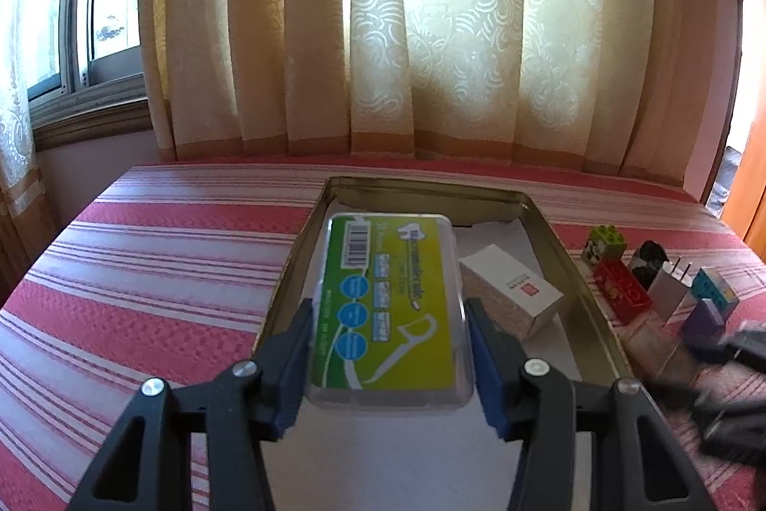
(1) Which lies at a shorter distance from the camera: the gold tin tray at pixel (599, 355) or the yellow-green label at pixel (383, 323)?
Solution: the yellow-green label
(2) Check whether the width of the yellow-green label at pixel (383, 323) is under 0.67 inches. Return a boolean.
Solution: false
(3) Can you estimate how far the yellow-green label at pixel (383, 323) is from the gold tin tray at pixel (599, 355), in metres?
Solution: 0.150 metres
